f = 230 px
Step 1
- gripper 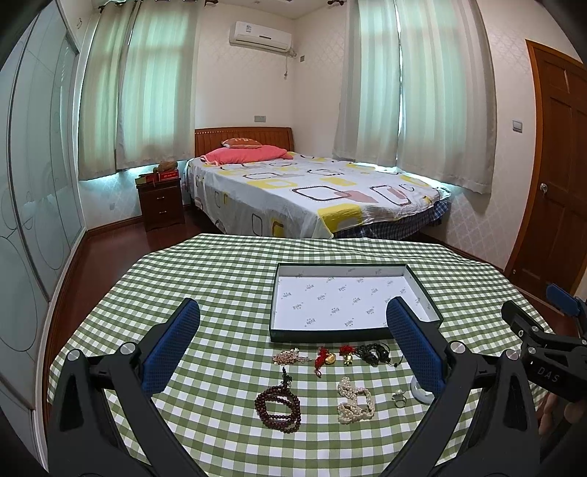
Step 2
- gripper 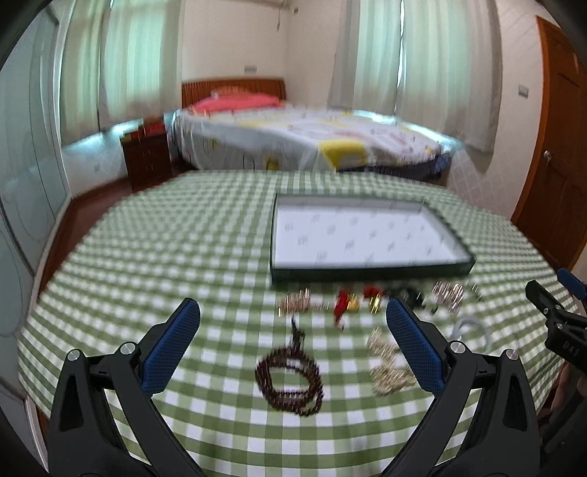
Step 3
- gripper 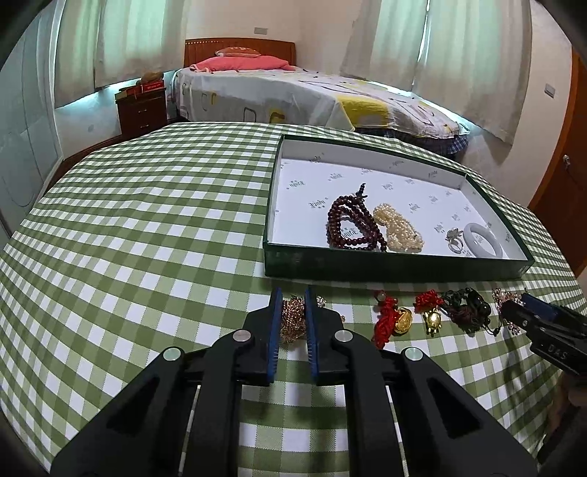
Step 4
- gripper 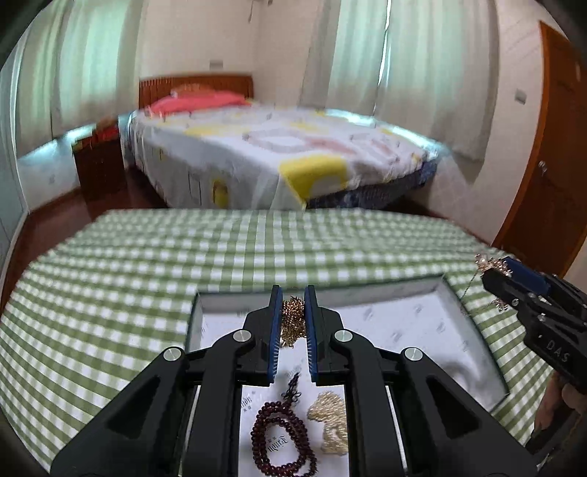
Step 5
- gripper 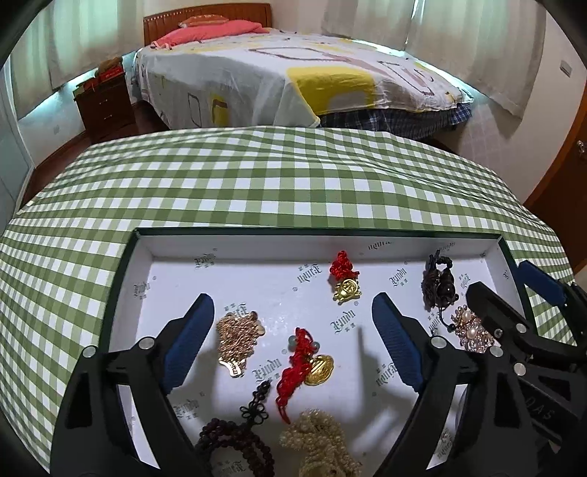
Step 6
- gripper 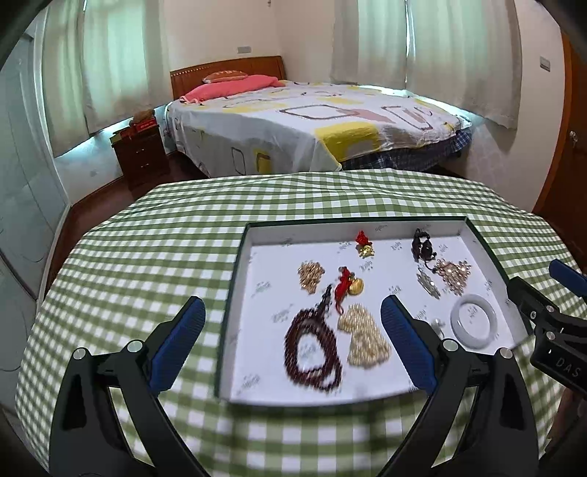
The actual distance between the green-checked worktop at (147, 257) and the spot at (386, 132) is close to 662 millimeters.
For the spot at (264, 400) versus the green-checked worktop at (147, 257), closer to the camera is the spot at (264, 400).
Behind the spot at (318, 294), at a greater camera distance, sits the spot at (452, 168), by 1122 millimeters.
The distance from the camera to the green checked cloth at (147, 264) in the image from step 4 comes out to 276 millimeters.
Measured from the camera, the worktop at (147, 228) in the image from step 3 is 182 millimeters away.
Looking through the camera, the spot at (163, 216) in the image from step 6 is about 371 millimeters away.
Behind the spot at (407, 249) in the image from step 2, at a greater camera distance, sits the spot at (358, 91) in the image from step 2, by 1366 millimeters.
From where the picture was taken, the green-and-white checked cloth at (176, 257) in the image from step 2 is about 317 millimeters away.
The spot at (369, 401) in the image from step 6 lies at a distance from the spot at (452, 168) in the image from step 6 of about 1795 millimeters.
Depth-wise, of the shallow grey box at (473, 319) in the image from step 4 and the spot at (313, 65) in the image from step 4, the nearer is the shallow grey box at (473, 319) in the image from step 4.
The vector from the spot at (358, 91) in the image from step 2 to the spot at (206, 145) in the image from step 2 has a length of 1448 millimeters.
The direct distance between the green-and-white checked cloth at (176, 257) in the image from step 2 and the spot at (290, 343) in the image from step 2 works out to 219 millimeters.
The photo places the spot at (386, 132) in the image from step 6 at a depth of 575 millimeters.
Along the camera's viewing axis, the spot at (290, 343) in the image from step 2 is 218 millimeters out.
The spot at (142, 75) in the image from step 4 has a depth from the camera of 1360 millimeters.
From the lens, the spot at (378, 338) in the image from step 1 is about 351 millimeters away.
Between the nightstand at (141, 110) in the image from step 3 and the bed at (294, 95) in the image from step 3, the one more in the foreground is the bed.
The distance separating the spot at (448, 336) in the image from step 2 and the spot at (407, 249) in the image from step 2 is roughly 172 millimeters.
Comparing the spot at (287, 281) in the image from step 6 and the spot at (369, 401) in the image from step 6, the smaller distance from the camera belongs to the spot at (369, 401) in the image from step 6.
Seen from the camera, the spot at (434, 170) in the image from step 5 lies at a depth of 303 millimeters.
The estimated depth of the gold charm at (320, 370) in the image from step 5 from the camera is 115 millimeters.
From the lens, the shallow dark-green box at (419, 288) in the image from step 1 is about 446 millimeters away.
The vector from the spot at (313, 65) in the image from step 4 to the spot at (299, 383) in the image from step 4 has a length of 2176 millimeters.
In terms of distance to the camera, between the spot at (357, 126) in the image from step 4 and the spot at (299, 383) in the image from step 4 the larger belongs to the spot at (357, 126) in the image from step 4.
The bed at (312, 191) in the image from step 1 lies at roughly 1014 millimeters from the camera.
